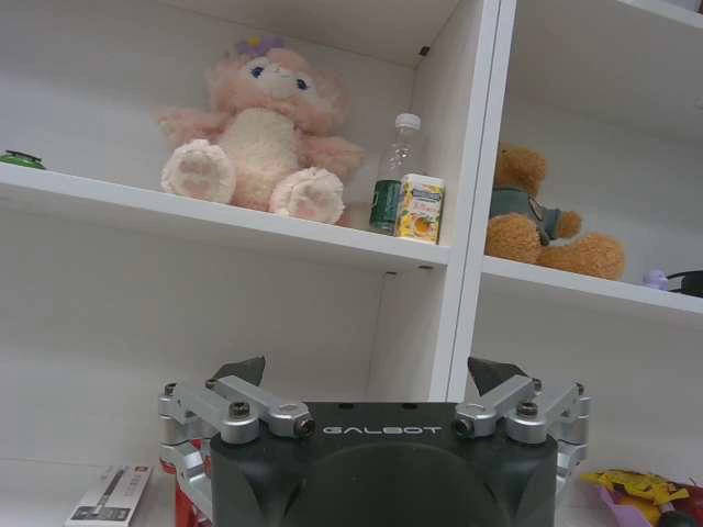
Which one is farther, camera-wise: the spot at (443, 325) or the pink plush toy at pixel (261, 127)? The pink plush toy at pixel (261, 127).
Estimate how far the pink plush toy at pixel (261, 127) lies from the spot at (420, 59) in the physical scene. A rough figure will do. About 0.31 m.
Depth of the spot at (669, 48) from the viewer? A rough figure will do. About 0.56 m.
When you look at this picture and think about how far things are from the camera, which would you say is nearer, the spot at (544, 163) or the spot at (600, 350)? The spot at (544, 163).
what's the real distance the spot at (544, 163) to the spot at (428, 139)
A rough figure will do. About 0.18 m.
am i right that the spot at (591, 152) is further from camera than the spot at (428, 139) Yes.
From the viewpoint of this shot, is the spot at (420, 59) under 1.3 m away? Yes.
